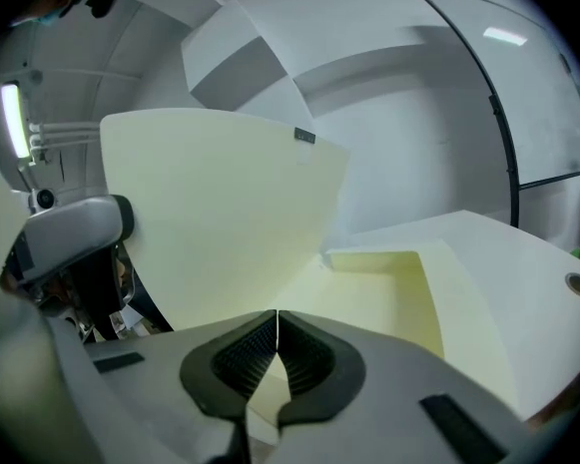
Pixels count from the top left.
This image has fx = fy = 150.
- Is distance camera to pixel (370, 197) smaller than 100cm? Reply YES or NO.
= YES
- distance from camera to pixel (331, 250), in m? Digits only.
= 0.338
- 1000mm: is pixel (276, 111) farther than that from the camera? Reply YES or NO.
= NO
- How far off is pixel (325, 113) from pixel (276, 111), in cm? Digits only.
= 25.1
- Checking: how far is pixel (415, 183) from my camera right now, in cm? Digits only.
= 56.2
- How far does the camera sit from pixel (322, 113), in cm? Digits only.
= 60.7
